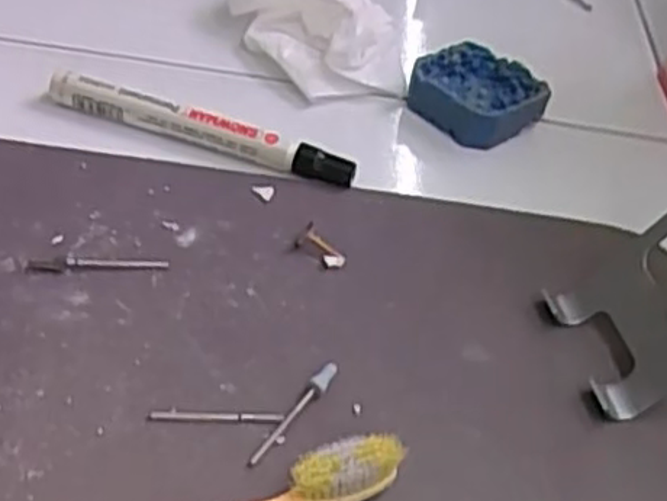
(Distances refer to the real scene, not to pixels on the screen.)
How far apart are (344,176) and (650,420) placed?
158 millimetres

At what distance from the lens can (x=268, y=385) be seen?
0.299 meters

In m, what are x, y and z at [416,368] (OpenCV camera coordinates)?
(0.030, 0.042, 0.315)

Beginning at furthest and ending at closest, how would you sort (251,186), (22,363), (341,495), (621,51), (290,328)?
(621,51), (251,186), (290,328), (22,363), (341,495)

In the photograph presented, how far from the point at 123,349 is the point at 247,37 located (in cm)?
21.1

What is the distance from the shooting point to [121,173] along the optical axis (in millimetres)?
375

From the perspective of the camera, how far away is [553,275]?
0.359 meters

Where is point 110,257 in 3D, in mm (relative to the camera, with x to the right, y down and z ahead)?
(-86, 3, 334)

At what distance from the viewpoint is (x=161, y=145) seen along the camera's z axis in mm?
391

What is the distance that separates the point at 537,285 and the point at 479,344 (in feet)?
0.141

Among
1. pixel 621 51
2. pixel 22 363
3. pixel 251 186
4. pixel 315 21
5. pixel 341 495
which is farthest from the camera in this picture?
pixel 621 51

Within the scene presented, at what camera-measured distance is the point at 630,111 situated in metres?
0.480

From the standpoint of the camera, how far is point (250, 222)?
35.9cm

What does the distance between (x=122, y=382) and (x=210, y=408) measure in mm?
32

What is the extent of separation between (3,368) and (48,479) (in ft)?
0.156

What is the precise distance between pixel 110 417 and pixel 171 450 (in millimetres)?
23

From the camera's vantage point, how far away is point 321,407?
0.296 m

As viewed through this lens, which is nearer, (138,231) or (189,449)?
(189,449)

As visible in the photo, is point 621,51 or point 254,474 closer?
point 254,474

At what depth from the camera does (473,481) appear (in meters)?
0.286

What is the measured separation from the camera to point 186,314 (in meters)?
0.319

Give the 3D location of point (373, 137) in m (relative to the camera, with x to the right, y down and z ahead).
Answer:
(0.019, -0.056, 0.444)
